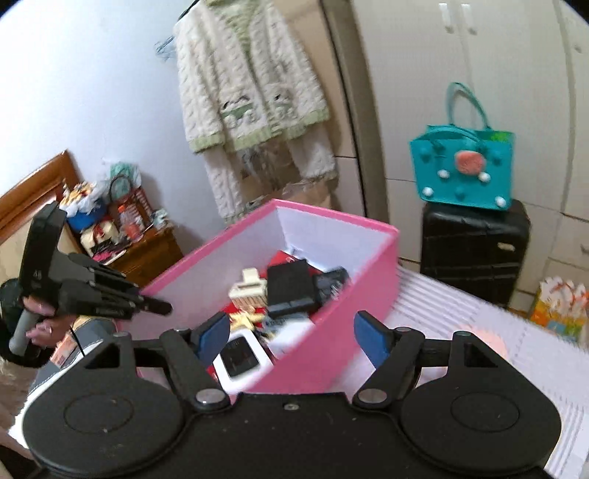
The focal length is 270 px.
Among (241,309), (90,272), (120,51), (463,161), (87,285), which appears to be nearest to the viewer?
(87,285)

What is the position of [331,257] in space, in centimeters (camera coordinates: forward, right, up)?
(39.3, 6.0, -0.2)

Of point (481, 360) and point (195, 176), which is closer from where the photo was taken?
point (481, 360)

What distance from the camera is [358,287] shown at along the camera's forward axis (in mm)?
247

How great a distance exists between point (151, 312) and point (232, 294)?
0.118 metres

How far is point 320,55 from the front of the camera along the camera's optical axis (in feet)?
3.008

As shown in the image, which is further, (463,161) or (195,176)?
(195,176)

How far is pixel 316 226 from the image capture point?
38.2 centimetres

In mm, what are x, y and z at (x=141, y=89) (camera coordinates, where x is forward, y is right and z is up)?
(1065, -769, 857)

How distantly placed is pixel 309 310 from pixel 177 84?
1447 millimetres

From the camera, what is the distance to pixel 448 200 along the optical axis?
710mm

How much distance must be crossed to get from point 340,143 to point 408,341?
4.070 ft

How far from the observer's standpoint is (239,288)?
15.63 inches

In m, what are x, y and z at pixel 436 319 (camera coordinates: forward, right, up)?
(0.303, 0.182, -0.080)

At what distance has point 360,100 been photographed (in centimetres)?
102.5

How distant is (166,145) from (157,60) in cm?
49.4

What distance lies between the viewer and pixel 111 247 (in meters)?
1.057

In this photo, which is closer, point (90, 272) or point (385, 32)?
point (90, 272)

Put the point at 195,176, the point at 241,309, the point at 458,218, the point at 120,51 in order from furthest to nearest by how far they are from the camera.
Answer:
the point at 195,176 > the point at 120,51 > the point at 458,218 > the point at 241,309

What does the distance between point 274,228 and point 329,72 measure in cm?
91.5

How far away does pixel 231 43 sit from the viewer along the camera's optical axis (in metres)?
0.754

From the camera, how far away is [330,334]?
0.770 feet

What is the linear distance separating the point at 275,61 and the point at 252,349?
1050mm
